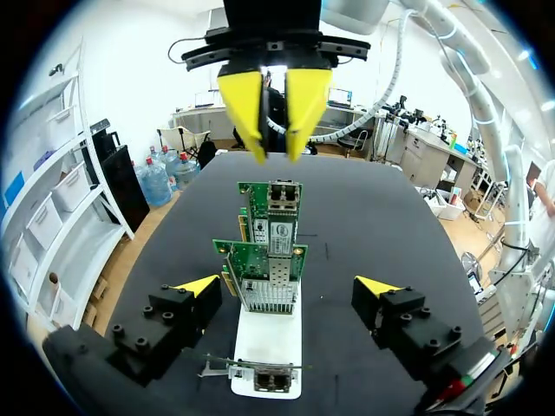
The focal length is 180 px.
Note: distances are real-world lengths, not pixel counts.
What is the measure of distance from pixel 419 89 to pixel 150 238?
11.821 ft

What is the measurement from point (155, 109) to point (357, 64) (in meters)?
2.873

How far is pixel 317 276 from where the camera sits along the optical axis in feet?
0.862

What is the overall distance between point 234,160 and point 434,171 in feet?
6.682

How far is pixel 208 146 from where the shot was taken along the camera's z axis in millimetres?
1943

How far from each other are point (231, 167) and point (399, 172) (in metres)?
0.587

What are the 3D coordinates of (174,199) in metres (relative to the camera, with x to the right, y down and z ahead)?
(-1.122, -0.124, 1.594)

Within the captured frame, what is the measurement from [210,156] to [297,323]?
2161 mm

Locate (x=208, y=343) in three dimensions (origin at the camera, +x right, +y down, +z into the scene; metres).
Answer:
(-0.099, 0.168, 0.172)

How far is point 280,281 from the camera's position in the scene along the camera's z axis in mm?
143

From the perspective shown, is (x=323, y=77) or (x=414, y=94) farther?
(x=414, y=94)

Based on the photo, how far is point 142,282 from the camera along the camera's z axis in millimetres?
218

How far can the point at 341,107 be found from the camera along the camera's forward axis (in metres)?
2.131

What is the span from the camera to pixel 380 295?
72 millimetres

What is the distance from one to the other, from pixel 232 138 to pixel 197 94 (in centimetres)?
104.4

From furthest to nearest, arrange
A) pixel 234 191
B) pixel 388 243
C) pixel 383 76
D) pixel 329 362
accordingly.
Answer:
pixel 383 76
pixel 234 191
pixel 388 243
pixel 329 362

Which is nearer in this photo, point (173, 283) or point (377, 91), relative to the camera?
point (173, 283)

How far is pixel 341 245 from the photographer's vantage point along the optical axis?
0.311 m

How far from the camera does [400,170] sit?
59.3 cm

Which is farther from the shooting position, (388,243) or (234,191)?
(234,191)

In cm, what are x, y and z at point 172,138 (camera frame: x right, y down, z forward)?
(-126.6, -82.1, 162.1)

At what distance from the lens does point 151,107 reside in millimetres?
1491

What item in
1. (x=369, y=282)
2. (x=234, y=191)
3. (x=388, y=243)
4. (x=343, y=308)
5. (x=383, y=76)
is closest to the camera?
(x=369, y=282)
